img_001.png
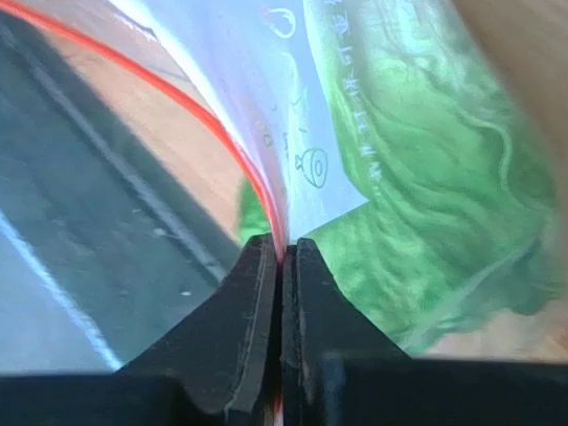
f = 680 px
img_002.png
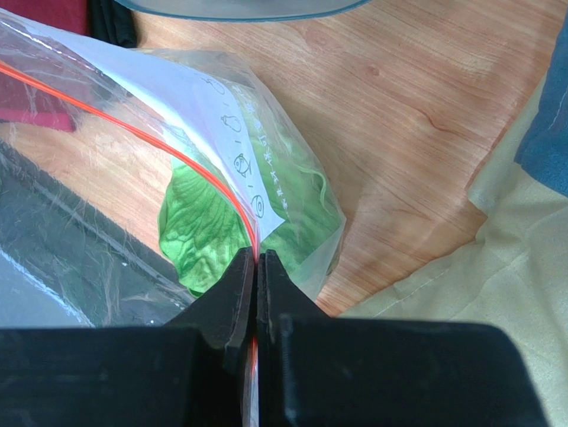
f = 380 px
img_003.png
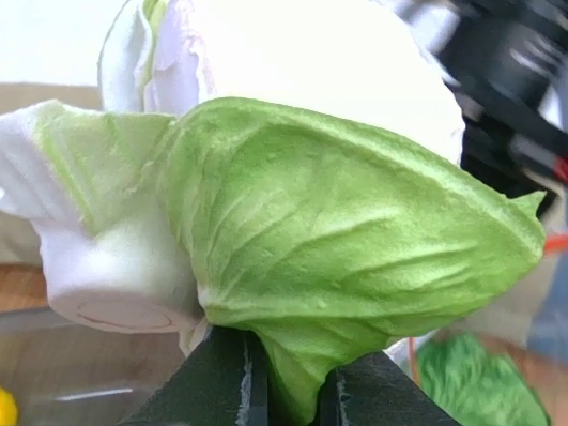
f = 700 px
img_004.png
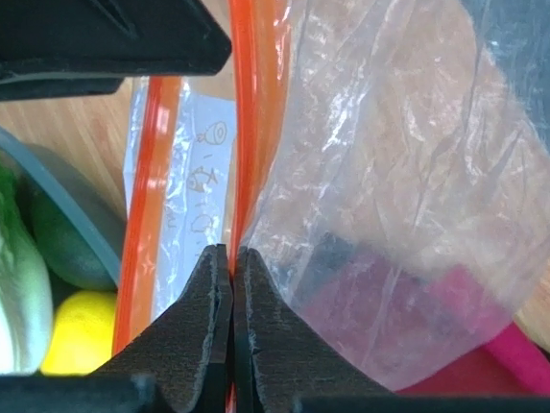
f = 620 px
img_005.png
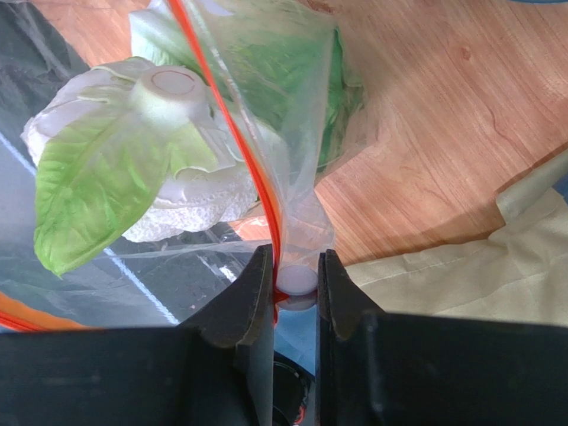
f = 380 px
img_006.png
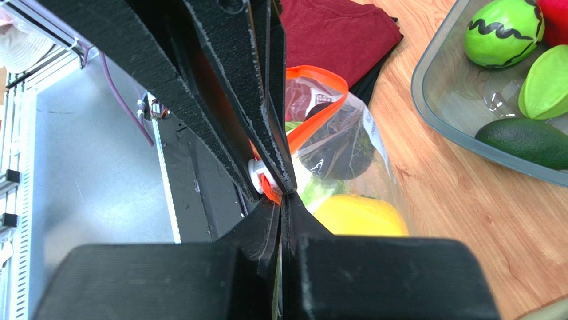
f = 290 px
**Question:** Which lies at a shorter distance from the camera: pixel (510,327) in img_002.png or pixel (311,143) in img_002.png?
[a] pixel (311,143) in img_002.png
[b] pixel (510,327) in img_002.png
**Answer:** [b]

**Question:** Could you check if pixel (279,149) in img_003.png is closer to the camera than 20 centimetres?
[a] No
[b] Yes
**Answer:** [b]

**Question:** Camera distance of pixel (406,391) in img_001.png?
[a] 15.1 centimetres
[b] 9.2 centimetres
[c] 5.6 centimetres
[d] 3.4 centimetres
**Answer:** [d]

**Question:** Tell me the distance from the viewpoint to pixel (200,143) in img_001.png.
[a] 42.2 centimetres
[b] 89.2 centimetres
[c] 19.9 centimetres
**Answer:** [a]

